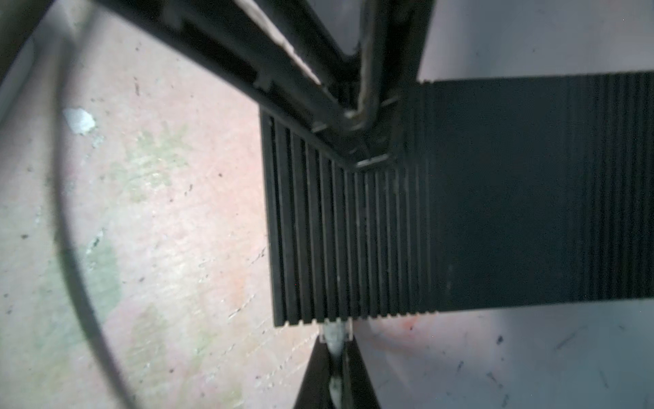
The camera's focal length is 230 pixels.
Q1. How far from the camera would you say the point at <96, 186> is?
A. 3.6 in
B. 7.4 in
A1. A

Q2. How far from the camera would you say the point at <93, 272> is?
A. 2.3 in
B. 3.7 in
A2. B

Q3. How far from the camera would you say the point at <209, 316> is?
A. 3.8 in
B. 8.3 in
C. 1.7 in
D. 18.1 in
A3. A

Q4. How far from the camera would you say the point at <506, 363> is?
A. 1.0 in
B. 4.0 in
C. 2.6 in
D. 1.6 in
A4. B

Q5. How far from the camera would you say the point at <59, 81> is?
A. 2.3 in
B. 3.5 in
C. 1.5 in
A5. B

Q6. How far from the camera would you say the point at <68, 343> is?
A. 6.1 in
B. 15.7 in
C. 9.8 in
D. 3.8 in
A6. D

